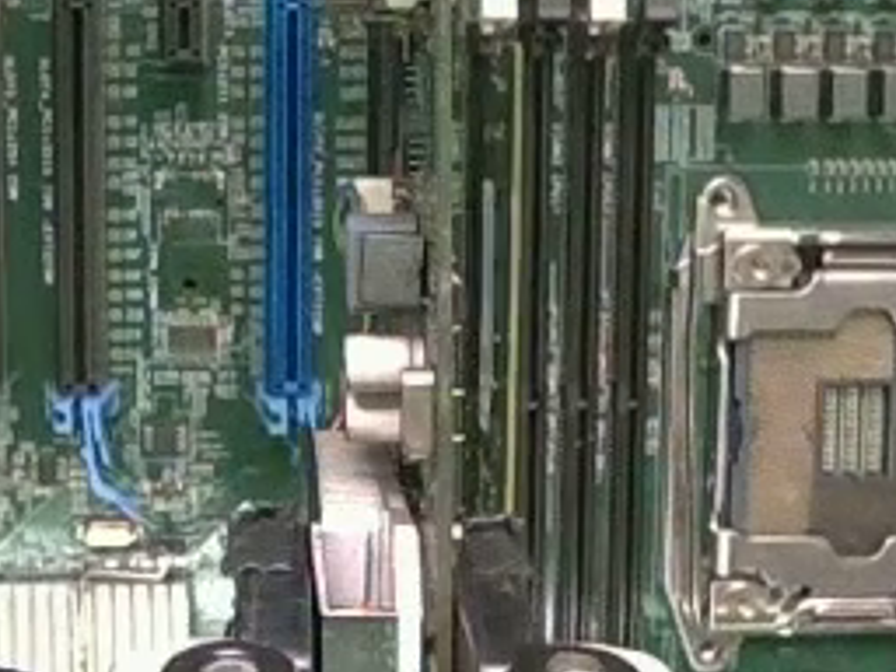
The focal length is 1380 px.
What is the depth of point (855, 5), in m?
0.272
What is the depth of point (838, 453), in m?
0.277
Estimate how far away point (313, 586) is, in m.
0.133
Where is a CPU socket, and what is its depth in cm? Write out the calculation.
Position in the image: (852, 365)
Endpoints: (850, 229), (850, 631)
Span in the image = 631 − 229 = 402 px
Real span ≈ 8.3 cm
Depth = focal length × real span ÷ span in the image = 1380 × 8.3 ÷ 402 = 28.5 cm
